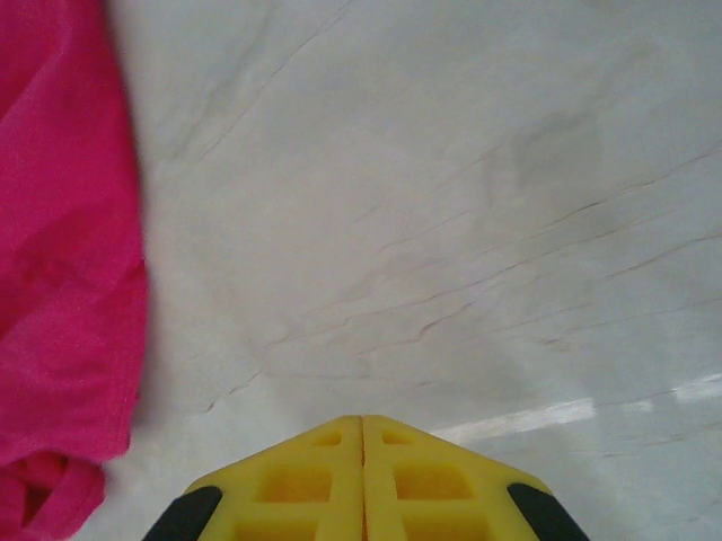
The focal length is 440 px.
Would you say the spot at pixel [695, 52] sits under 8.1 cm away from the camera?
No.
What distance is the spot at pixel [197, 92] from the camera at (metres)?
0.205 m.
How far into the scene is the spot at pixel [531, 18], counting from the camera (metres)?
0.147 m.
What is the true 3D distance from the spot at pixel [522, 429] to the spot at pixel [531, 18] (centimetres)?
15.6 cm.
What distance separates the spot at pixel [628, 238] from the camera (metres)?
0.153 m.
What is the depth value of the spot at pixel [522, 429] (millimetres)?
185 mm.
